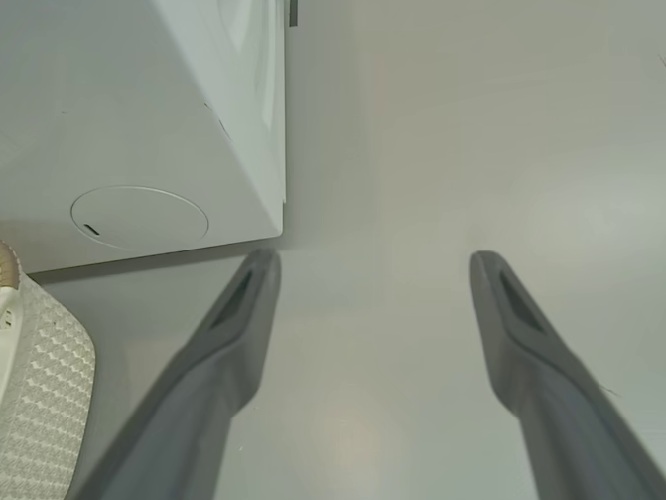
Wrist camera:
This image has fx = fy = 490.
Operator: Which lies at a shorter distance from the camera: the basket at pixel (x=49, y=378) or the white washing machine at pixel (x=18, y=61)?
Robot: white washing machine
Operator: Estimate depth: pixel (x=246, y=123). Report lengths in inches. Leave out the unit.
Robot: 16.0
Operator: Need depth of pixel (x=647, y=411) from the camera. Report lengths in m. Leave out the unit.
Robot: 0.385
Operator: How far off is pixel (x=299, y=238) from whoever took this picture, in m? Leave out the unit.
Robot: 0.521
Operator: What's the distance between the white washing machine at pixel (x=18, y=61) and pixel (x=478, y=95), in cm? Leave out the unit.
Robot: 47.6
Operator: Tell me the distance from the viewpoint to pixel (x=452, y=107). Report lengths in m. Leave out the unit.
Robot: 0.578
